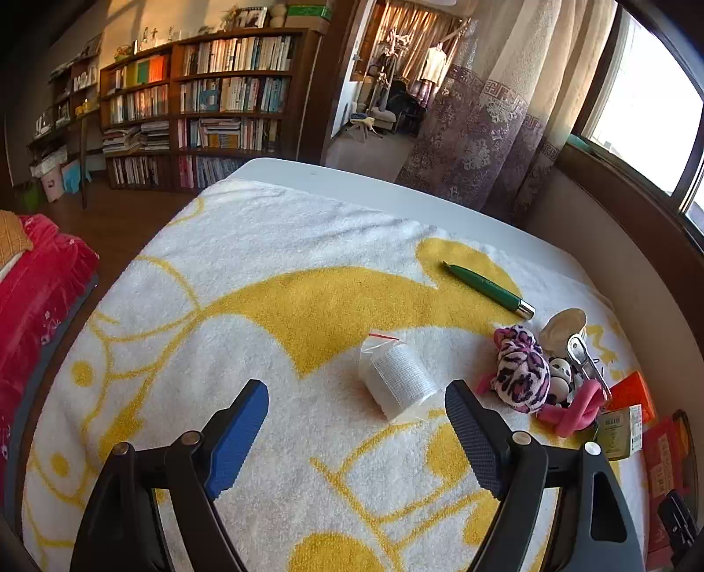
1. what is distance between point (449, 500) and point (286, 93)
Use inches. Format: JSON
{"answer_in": 61.9}
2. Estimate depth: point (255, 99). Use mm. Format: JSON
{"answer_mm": 1047}
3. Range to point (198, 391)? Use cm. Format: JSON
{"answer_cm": 14.5}
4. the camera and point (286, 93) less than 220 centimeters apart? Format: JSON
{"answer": true}
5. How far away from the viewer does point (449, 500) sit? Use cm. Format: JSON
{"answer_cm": 13.1}
